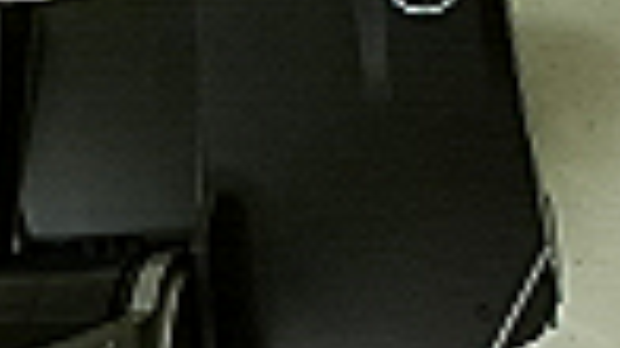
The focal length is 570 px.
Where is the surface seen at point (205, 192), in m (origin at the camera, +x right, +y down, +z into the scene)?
(-0.077, 0.014, 0.420)

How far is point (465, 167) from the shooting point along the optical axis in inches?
16.27

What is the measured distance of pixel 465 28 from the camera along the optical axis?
0.414m

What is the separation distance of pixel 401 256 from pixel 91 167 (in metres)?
0.265

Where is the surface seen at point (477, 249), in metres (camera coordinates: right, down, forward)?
(0.109, 0.050, 0.410)

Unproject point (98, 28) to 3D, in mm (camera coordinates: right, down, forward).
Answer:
(-194, -133, 496)

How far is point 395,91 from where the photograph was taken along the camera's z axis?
0.418m

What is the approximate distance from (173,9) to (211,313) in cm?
26.2

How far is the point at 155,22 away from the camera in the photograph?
489mm

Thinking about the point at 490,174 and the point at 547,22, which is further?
the point at 547,22

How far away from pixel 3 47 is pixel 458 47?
38.5 cm

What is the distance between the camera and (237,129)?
42.5cm

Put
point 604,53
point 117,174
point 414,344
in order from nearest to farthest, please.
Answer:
point 414,344
point 117,174
point 604,53

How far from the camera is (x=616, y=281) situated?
690 millimetres

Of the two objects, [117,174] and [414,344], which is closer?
[414,344]

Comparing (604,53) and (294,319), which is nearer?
(294,319)

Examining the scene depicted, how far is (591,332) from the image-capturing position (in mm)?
692

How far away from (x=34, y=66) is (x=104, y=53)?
70 millimetres

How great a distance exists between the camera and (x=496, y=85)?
1.353ft

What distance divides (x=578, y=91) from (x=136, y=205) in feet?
1.677

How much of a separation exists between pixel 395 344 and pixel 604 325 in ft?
1.263

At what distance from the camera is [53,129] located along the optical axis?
0.486 metres

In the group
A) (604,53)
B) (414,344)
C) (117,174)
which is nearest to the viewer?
(414,344)
